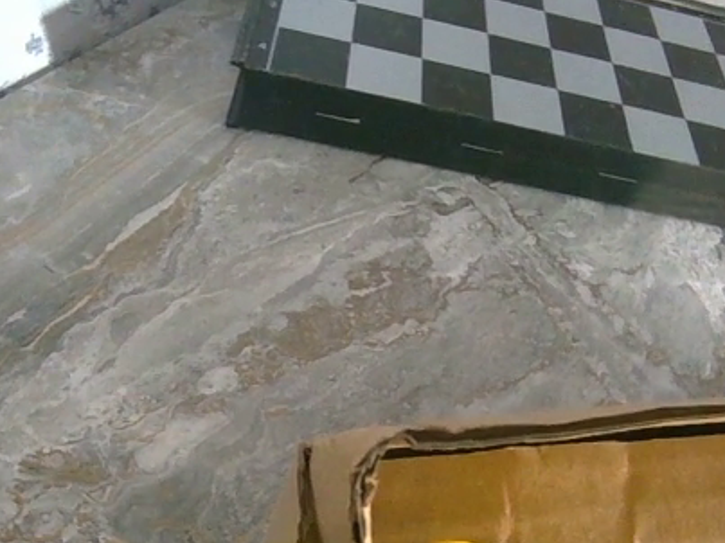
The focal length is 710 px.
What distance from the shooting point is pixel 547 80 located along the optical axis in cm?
41.1

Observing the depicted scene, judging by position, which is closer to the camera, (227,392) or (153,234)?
(227,392)

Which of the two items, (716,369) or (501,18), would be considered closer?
(716,369)

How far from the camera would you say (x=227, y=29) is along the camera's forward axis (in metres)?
0.442

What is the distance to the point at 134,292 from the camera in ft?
1.021

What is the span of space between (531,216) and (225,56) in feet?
0.663

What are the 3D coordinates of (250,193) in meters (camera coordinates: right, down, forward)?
(-0.057, -0.039, 0.362)

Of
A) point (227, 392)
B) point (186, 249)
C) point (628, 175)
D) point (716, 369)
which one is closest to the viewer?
point (227, 392)

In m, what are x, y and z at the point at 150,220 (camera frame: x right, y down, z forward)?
(-0.101, -0.024, 0.338)

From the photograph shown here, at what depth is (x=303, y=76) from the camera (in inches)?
14.34

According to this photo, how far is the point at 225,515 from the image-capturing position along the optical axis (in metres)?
0.259

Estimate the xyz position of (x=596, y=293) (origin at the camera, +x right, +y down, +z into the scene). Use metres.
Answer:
(0.123, 0.012, 0.371)

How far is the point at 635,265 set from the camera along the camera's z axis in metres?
0.390

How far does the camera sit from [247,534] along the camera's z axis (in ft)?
0.839

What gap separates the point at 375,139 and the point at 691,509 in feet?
0.992

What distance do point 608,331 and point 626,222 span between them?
85 millimetres

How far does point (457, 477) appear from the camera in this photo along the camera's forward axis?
10.4 centimetres

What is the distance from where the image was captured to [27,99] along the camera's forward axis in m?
0.369

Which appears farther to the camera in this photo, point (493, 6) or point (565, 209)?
point (493, 6)

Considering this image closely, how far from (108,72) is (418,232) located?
0.193 m

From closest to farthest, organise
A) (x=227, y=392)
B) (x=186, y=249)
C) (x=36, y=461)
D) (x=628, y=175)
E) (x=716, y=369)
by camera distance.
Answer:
(x=36, y=461) → (x=227, y=392) → (x=186, y=249) → (x=716, y=369) → (x=628, y=175)

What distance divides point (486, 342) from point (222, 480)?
14.1 cm

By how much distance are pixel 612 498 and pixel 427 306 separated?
23.3 centimetres
